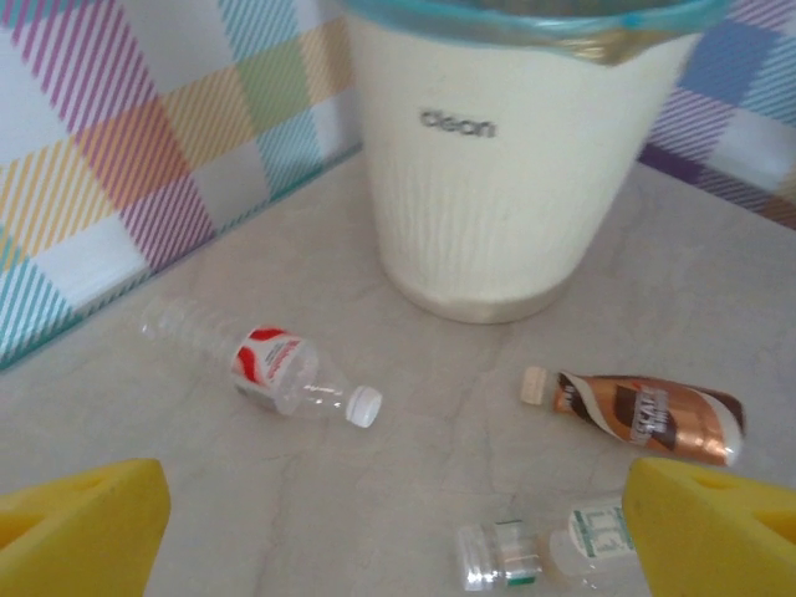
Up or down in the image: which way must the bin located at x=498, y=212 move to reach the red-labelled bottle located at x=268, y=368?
down
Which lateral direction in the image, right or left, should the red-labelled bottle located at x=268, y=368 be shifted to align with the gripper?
right
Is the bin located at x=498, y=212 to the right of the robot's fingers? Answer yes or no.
yes
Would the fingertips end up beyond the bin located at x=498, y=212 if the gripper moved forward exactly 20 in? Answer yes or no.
yes
